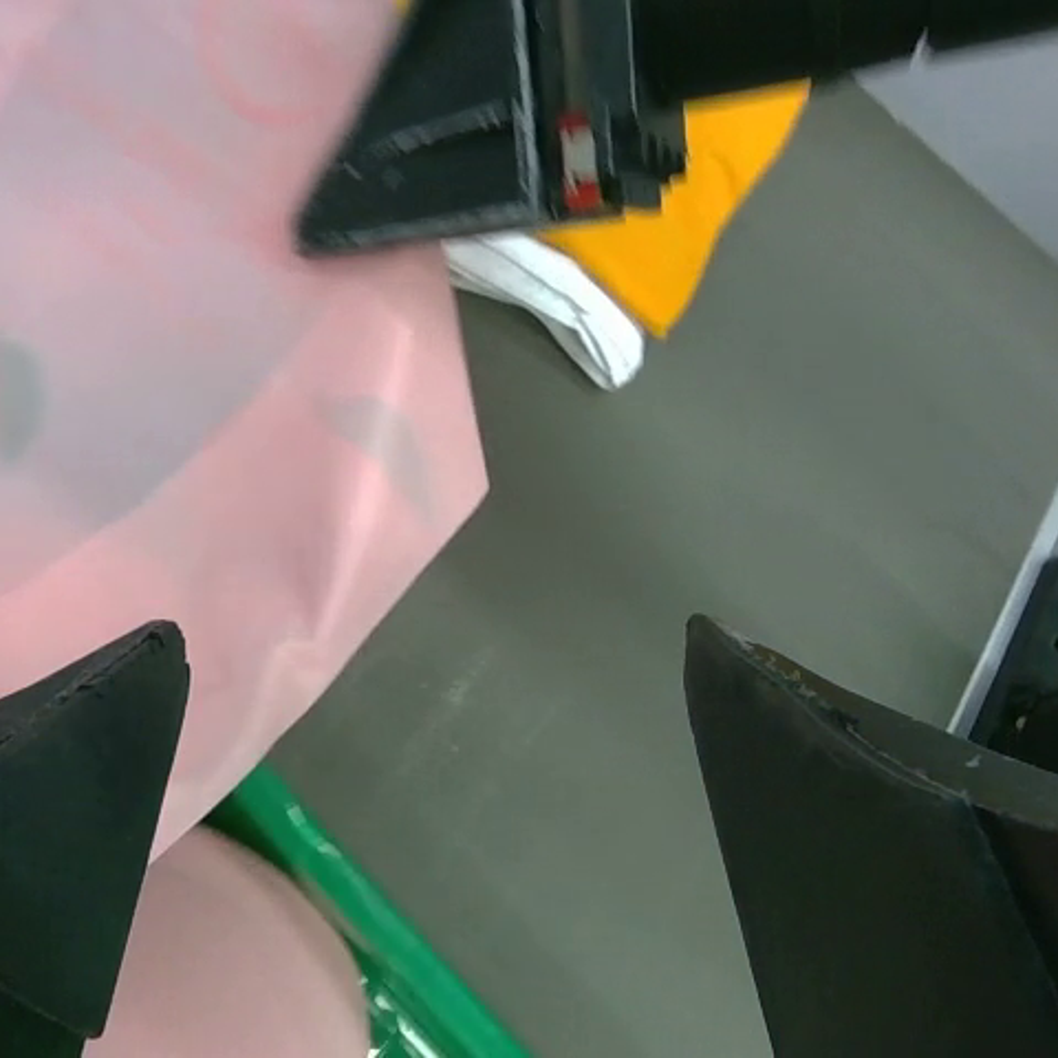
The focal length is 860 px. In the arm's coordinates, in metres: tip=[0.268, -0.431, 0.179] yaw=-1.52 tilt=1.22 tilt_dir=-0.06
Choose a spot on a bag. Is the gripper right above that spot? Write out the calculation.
Bag: pixel (45, 402)
Where the gripper would land: (310, 734)
Error right in the image ≈ -0.094 m
Error up in the image ≈ 0.098 m
Image right, in the arm's axes = (cos(yaw), sin(yaw)) = (cos(-1.52), sin(-1.52)) = (0.051, -0.999)
Image up, in the arm's axes = (-sin(yaw), cos(yaw)) = (0.999, 0.051)
Move = error right × image right + error up × image up = -0.094 × (0.051, -0.999) + 0.098 × (0.999, 0.051) = (0.093, 0.099) m
Goal = tip + move = (0.268, -0.431) + (0.093, 0.099) = (0.361, -0.332) m
Distance to move = √(0.093² + 0.099²) = 0.136 m
Lined up (within 0.02 m)? 0.136 ≥ 0.02, so no
